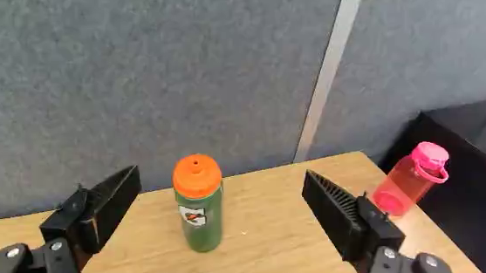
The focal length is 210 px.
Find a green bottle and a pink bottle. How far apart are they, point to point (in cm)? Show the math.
Green bottle: pixel (196, 175), depth: about 28.9 cm
Pink bottle: pixel (414, 175), depth: about 37.8 cm
Offset in the image plane: about 39.4 cm
Depth offset = 37.8 - 28.9 = 8.9 cm
Total distance = sqrt(offset in the image plane^2 + depth offset^2) = sqrt(39.4^2 + 8.9^2) = 40.4 cm
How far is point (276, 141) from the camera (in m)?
0.544
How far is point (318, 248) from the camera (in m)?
0.404
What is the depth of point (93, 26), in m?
0.301
